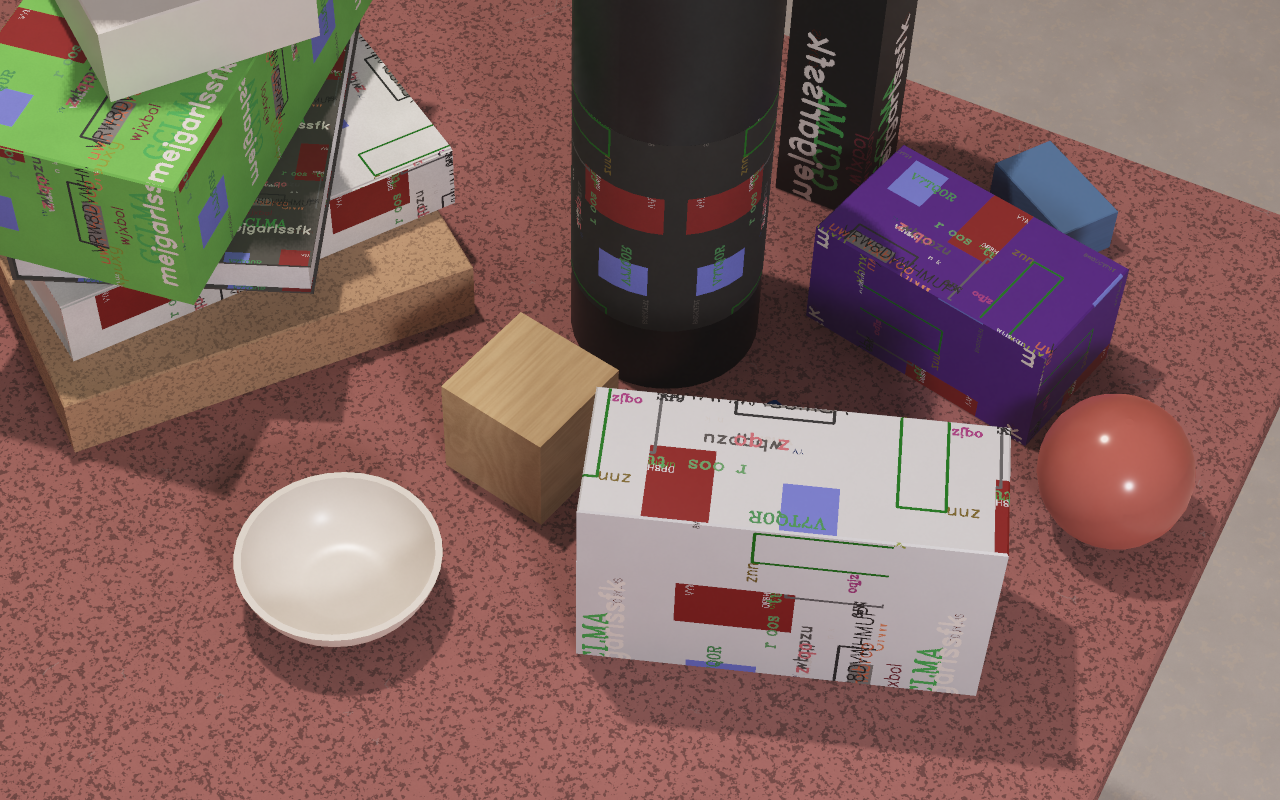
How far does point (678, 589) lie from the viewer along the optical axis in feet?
3.222

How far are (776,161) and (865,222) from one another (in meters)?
0.122

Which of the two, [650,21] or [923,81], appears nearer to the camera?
[650,21]

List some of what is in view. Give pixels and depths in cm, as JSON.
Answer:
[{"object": "ball", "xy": [1116, 471], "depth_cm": 102.0}]

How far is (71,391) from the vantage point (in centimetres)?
106.8

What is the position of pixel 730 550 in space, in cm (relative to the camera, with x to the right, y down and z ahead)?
(3.6, 5.9, 95.8)

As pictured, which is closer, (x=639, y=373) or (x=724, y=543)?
(x=724, y=543)

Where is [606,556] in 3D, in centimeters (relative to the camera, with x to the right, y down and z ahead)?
(-1.3, 6.2, 97.0)

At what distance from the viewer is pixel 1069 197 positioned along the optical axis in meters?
1.169

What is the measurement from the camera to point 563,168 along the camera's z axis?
1210mm

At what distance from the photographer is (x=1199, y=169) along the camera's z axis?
2285 millimetres

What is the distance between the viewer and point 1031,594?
1.051 metres

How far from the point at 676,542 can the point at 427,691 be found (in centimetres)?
13.3

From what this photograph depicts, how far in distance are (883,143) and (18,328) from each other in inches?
16.49

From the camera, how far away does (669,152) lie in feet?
3.294

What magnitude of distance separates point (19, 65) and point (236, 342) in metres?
0.155

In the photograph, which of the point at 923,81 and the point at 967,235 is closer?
the point at 967,235

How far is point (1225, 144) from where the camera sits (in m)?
2.308
